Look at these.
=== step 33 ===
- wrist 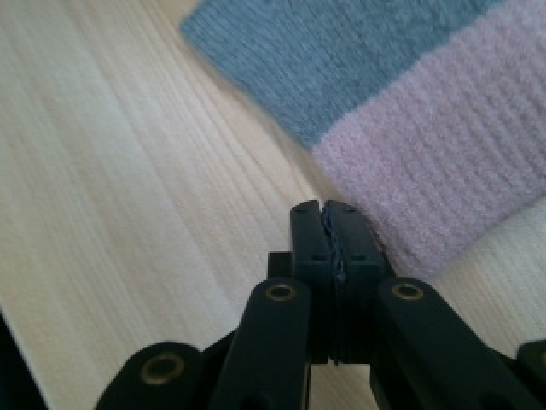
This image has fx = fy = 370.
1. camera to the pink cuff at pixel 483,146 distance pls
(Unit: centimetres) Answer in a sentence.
In this image, the depth of the pink cuff at pixel 483,146 is roughly 9.8 centimeters.
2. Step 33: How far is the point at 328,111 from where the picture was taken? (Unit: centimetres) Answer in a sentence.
The camera sees the point at 328,111 at a depth of 11.4 centimeters.
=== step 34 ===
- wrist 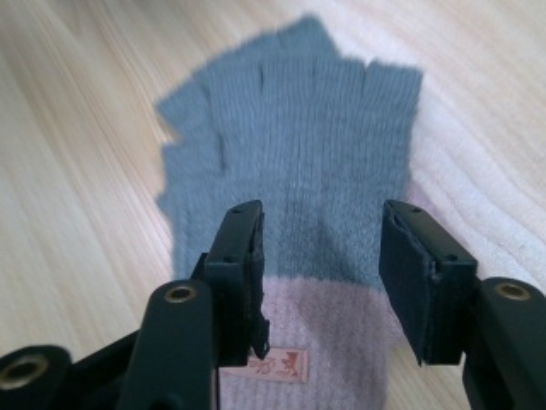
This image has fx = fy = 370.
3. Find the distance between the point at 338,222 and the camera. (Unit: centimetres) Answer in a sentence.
The point at 338,222 appears at a camera distance of 14.8 centimeters.
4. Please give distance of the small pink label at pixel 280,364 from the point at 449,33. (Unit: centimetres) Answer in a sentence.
Going straight from the small pink label at pixel 280,364 to the point at 449,33 covers 17.2 centimeters.
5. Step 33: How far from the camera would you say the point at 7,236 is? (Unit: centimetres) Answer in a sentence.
The point at 7,236 sits 14.8 centimeters from the camera.
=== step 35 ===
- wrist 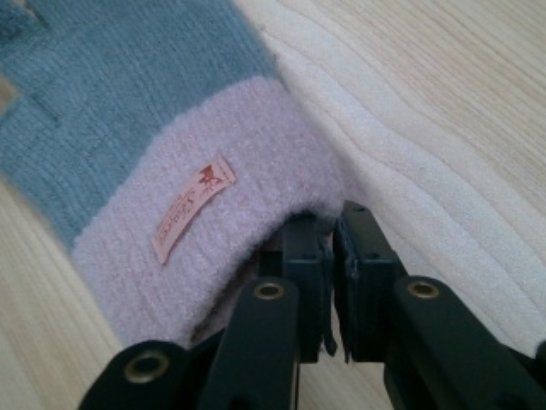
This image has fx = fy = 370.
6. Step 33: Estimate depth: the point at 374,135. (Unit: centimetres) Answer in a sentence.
Looking through the camera, the point at 374,135 is about 10.7 centimeters away.
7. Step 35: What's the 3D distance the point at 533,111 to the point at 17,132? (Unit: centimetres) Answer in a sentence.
As the crow flies, the point at 533,111 to the point at 17,132 is 20.0 centimeters.
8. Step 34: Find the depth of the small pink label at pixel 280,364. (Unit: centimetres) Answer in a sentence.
The range from the camera to the small pink label at pixel 280,364 is 14.2 centimeters.
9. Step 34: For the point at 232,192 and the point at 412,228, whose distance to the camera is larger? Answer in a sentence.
Ranking the point at 232,192 and the point at 412,228 by depth, the farther comes out as the point at 232,192.
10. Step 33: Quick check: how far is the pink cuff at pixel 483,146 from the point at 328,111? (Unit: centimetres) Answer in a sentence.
The segment joining the pink cuff at pixel 483,146 and the point at 328,111 has a length of 4.5 centimeters.
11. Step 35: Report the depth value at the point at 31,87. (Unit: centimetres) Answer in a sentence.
The distance between the lens and the point at 31,87 is 14.9 centimeters.
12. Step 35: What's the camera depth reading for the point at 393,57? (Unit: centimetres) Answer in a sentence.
From the lens, the point at 393,57 is about 15.1 centimeters away.
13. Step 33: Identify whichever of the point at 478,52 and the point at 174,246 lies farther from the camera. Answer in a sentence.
As for the point at 478,52 and the point at 174,246, the farther away is the point at 174,246.
